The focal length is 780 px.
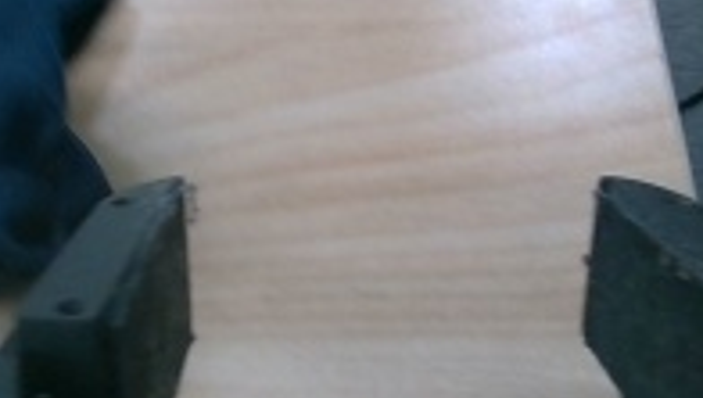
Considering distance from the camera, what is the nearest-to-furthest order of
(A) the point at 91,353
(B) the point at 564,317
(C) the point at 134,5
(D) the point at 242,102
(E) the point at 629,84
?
1. (A) the point at 91,353
2. (B) the point at 564,317
3. (E) the point at 629,84
4. (D) the point at 242,102
5. (C) the point at 134,5

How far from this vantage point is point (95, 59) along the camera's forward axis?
210mm

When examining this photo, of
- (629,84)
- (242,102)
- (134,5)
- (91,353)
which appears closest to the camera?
(91,353)

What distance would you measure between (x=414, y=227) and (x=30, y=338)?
95 millimetres

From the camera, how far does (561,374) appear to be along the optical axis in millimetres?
130

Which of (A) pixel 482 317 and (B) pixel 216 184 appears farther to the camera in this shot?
(B) pixel 216 184

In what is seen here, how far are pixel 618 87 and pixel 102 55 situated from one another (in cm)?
13.3

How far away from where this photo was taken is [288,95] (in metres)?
0.186

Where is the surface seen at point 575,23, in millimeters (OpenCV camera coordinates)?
(51, -40, 181)

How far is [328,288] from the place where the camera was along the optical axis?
5.88 inches

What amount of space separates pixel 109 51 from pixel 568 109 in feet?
0.401

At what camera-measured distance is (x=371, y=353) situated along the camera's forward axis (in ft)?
0.456

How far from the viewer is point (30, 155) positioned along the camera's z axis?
12.9 centimetres

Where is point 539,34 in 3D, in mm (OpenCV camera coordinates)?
(43, -38, 181)

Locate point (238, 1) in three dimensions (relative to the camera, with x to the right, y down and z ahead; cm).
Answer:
(-3.1, -5.4, 21.3)

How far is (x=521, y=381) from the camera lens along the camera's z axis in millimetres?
130

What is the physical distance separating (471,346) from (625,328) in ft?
0.158

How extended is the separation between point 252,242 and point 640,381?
9.0 centimetres

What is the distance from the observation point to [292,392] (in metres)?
0.137

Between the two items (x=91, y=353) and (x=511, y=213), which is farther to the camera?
(x=511, y=213)

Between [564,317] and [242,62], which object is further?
[242,62]

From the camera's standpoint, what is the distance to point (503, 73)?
176 mm

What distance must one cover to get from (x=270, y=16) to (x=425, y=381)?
0.370 feet
